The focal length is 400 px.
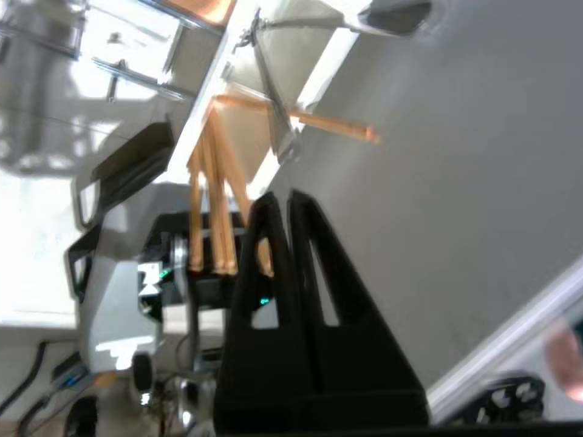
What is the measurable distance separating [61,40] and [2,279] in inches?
25.97

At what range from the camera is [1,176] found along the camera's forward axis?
805 mm

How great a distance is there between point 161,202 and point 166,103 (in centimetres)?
26.4

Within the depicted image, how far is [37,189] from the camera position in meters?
0.85

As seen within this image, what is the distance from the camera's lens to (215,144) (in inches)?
11.66

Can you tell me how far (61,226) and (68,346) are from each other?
501 millimetres

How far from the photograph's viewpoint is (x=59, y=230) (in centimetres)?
93.7

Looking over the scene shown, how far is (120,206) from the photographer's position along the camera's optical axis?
0.67 metres

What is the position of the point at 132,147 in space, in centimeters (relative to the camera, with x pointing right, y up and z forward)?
(-36.0, 15.9, 86.6)

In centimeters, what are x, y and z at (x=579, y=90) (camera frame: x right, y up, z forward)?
(12.2, 5.5, 18.2)

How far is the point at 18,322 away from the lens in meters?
1.08

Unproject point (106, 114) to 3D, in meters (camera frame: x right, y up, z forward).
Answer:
(-0.390, 0.219, 0.801)

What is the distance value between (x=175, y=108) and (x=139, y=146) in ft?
0.40

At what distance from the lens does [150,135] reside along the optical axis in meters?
0.86

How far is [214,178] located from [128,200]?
1.469ft

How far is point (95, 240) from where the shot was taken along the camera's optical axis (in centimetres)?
71.8

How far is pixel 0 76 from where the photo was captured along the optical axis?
691 mm

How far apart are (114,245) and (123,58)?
1.200 ft
